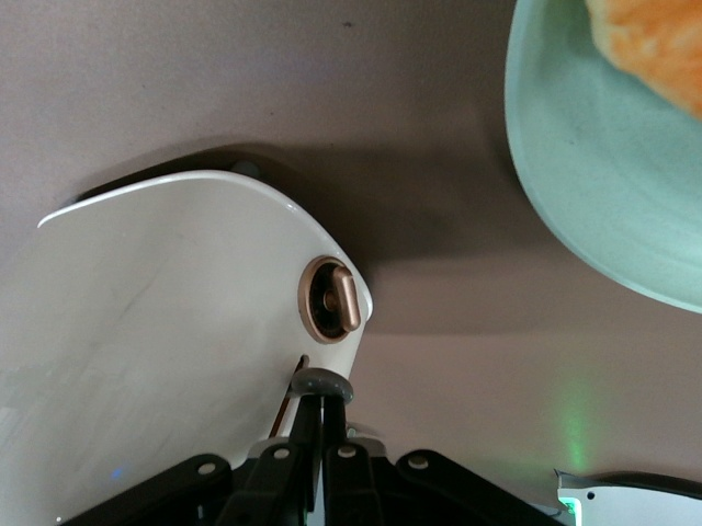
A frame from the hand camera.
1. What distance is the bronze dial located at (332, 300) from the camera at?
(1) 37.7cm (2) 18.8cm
2
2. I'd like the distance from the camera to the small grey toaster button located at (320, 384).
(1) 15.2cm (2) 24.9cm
1
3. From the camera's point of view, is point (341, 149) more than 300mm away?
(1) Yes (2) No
2
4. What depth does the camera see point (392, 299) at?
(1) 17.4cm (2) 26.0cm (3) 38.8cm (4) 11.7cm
2
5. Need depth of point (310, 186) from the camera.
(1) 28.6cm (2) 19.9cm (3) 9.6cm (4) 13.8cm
2
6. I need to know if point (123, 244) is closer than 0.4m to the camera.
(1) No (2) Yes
2
